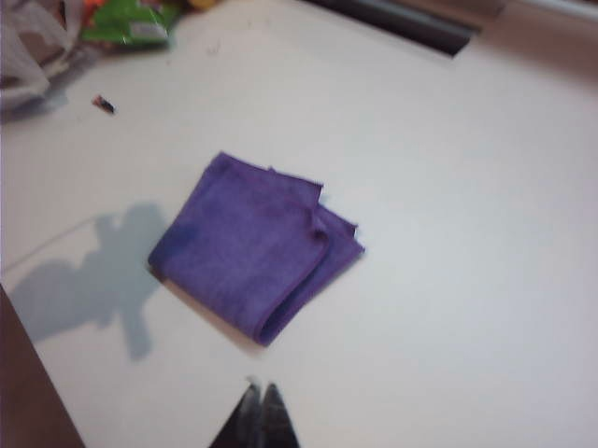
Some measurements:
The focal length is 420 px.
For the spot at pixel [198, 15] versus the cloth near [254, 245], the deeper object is the spot at pixel [198, 15].
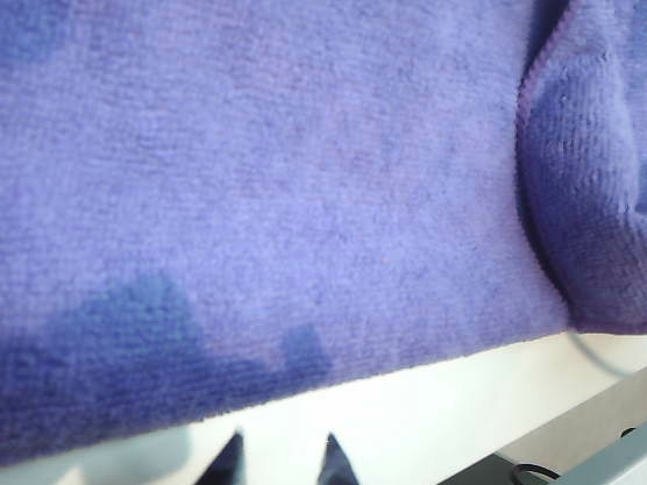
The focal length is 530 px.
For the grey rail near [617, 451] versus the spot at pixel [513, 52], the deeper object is the grey rail near [617, 451].
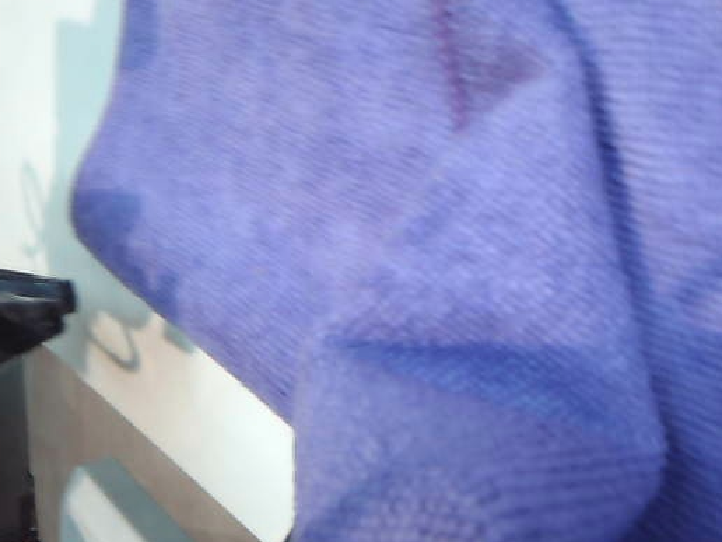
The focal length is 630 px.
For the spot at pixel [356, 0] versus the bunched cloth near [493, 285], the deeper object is the spot at pixel [356, 0].
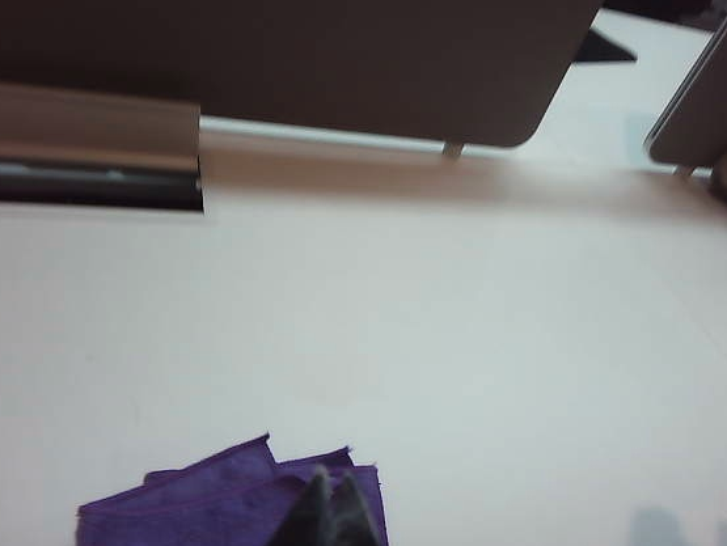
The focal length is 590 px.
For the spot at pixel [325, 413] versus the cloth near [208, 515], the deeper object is the spot at pixel [325, 413].
